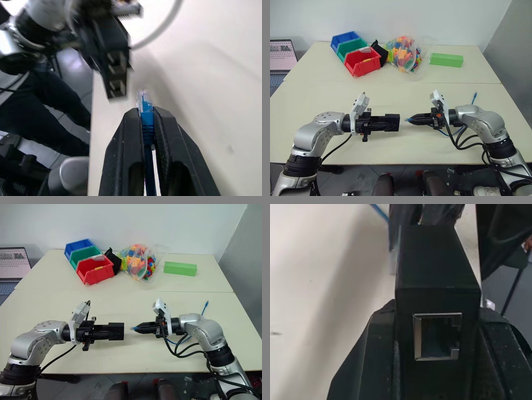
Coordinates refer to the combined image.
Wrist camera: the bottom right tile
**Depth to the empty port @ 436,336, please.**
around 0.073 metres

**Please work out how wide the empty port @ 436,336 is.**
around 0.011 metres

